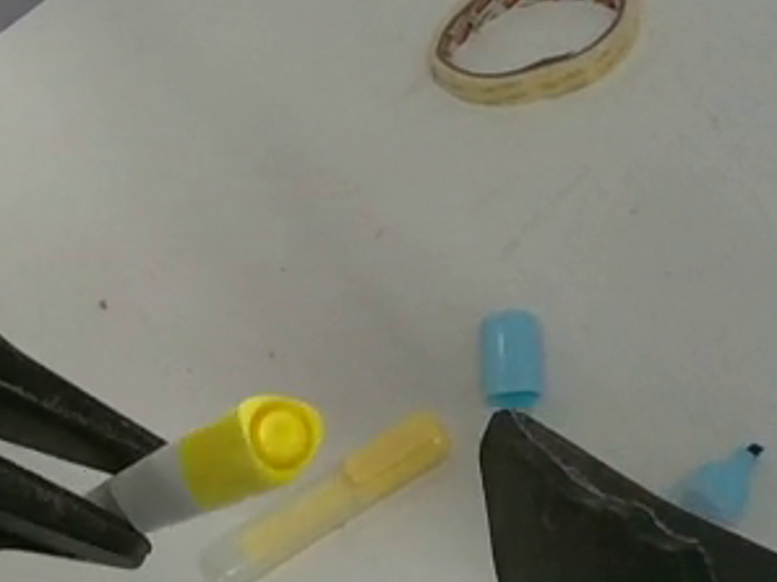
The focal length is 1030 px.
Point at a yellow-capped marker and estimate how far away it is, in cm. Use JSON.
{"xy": [249, 452], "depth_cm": 13.6}
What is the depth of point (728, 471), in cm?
39.1
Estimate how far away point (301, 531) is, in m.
0.44
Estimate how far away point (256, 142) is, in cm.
56.6
